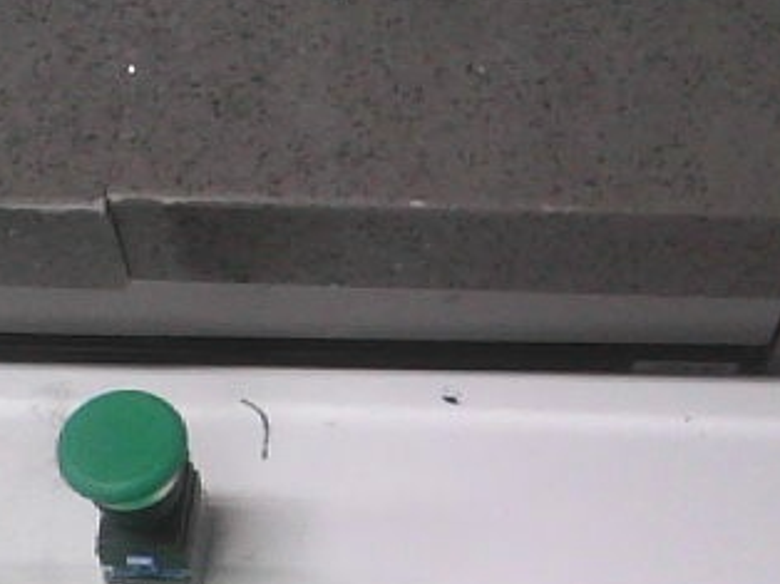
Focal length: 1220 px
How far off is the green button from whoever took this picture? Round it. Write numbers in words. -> Fourteen inches.
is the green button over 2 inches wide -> No.
